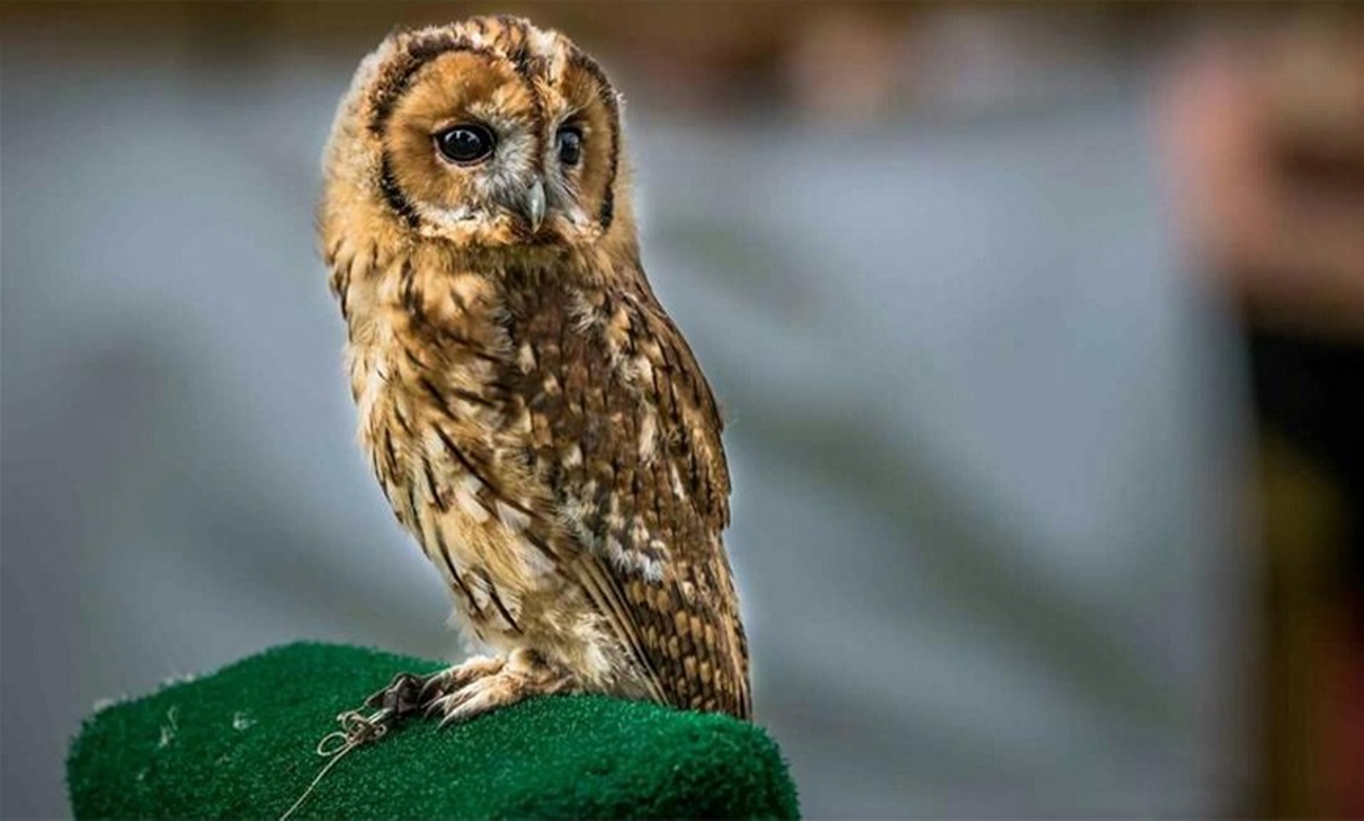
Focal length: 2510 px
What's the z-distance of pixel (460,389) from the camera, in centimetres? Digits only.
116.5
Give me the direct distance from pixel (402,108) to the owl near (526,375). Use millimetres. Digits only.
144
